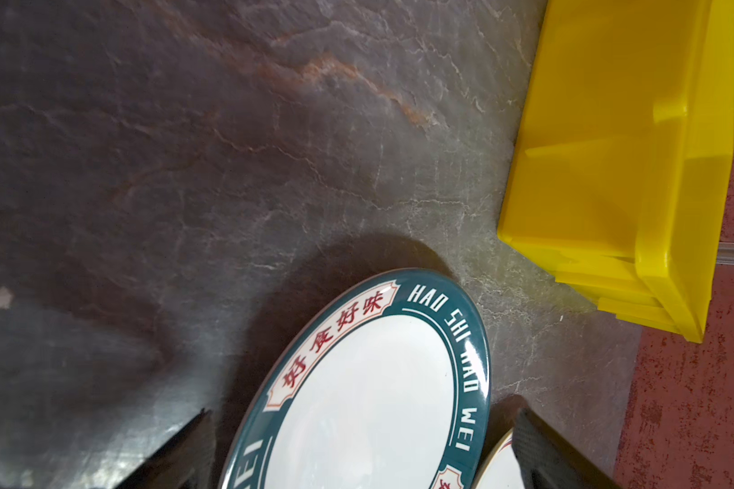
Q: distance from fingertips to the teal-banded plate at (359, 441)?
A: 8.1 cm.
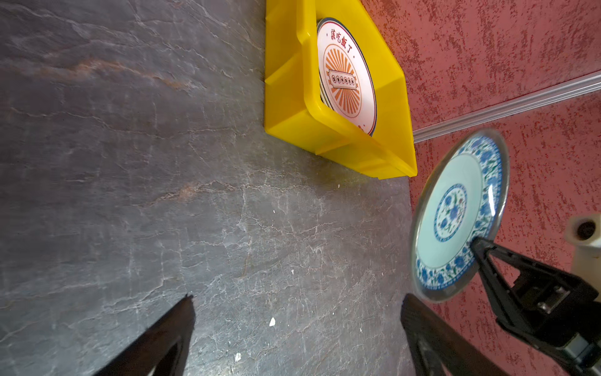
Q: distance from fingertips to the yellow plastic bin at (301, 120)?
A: 19.2 cm.
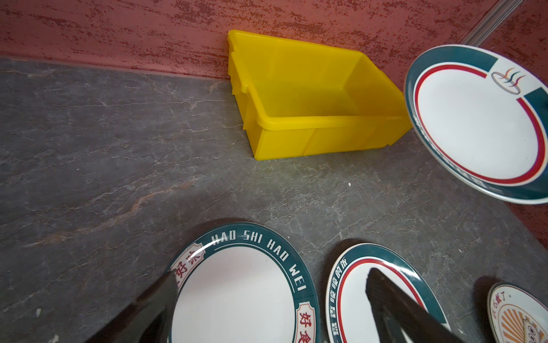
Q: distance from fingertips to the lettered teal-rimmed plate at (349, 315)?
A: 21.6 cm.
